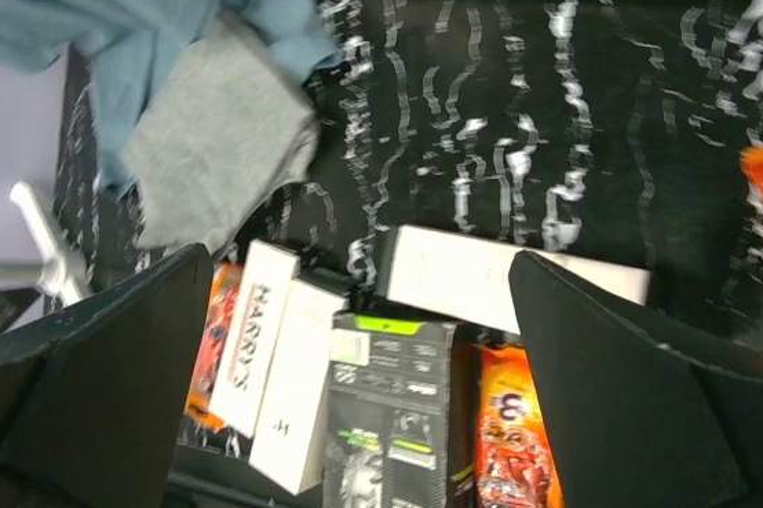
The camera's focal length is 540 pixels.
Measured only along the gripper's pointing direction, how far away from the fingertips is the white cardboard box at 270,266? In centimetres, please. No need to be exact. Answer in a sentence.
Along the gripper's pointing direction, the white cardboard box at 270,266 lies ahead of the fingertips by 17 cm.
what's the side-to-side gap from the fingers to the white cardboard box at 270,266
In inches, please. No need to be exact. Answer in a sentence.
In the left-right direction, the white cardboard box at 270,266 is displaced from the claw by 3 in left.
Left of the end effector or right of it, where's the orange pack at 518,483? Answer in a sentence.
Compared with the jaws, the orange pack at 518,483 is off to the right.
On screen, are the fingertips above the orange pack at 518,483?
Yes.
